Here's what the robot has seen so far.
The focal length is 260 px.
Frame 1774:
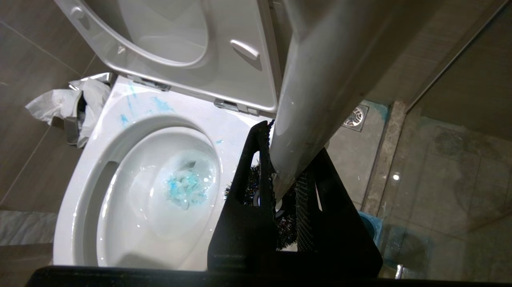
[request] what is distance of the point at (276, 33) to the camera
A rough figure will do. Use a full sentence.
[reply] From where the picture was taken, the point at (276, 33) is about 34 centimetres away.
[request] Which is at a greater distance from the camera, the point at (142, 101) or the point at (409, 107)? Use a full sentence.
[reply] Of the point at (142, 101) and the point at (409, 107), the more remote from the camera is the point at (409, 107).
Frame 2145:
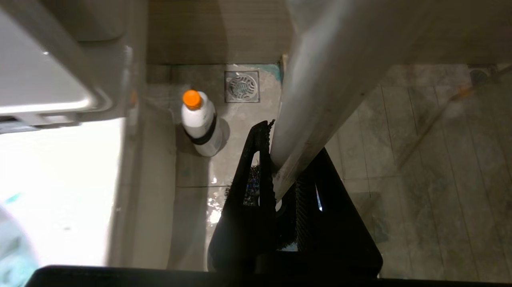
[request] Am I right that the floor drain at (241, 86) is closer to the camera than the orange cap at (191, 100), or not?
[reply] no
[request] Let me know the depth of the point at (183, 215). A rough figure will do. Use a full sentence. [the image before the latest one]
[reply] The z-distance from the camera to the point at (183, 215) is 65 centimetres.
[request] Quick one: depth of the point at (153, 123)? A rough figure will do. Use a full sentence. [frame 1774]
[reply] The range from the camera to the point at (153, 123) is 59 centimetres.
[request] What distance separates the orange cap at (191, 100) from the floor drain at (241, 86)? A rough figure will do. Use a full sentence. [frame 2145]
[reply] Going straight from the orange cap at (191, 100) to the floor drain at (241, 86) covers 34 centimetres.
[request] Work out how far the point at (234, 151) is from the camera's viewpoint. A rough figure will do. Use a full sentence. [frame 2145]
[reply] The photo places the point at (234, 151) at a depth of 71 centimetres.
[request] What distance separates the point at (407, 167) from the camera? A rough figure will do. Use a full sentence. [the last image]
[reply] The point at (407, 167) appears at a camera distance of 71 centimetres.
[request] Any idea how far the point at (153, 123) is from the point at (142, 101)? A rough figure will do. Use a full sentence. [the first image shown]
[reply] The straight-line distance between the point at (153, 123) and the point at (142, 101) is 5 centimetres.
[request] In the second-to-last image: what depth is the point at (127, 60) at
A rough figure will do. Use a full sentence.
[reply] The photo places the point at (127, 60) at a depth of 50 centimetres.
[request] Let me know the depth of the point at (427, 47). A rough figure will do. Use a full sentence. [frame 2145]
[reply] The photo places the point at (427, 47) at a depth of 72 centimetres.
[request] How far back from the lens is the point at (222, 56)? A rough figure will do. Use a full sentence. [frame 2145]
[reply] Looking through the camera, the point at (222, 56) is about 75 centimetres away.
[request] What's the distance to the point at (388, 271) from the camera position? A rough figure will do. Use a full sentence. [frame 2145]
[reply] From where the picture was taken, the point at (388, 271) is about 65 centimetres away.
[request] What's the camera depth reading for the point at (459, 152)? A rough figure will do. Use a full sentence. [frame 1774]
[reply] The point at (459, 152) appears at a camera distance of 82 centimetres.
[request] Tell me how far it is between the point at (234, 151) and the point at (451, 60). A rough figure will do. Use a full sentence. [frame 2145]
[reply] The Euclidean distance from the point at (234, 151) to the point at (451, 60) measures 72 centimetres.
